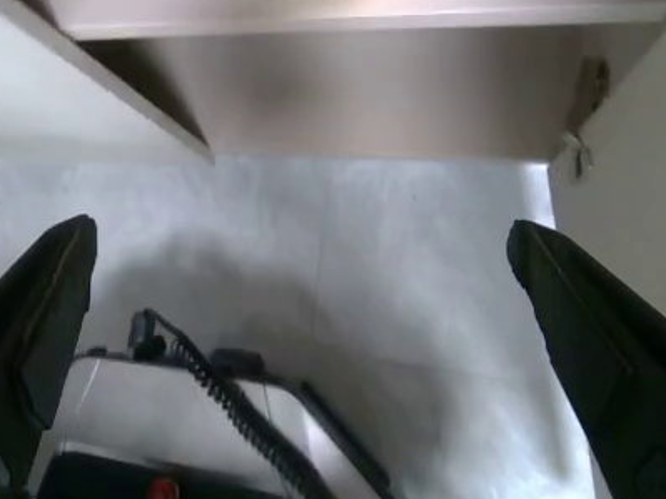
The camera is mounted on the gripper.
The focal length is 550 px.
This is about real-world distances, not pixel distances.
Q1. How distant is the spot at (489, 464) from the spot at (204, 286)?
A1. 44.2cm

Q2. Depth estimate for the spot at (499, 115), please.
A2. 62.9cm

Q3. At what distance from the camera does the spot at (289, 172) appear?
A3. 79.0cm

